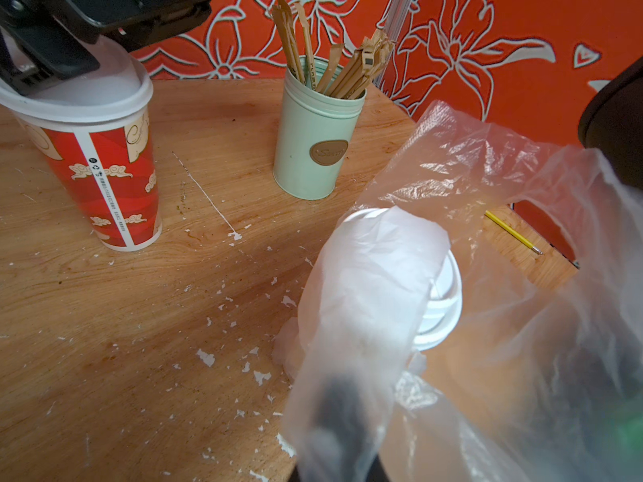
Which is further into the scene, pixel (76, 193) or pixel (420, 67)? Pixel (420, 67).
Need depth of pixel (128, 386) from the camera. Approximately 24.5 centimeters.
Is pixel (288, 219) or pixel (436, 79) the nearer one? Pixel (288, 219).
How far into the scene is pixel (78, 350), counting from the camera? Approximately 25.1 centimeters.
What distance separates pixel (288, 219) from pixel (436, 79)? Approximately 56.5 centimeters.
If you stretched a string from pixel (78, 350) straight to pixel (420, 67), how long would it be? Approximately 83.1 centimeters.
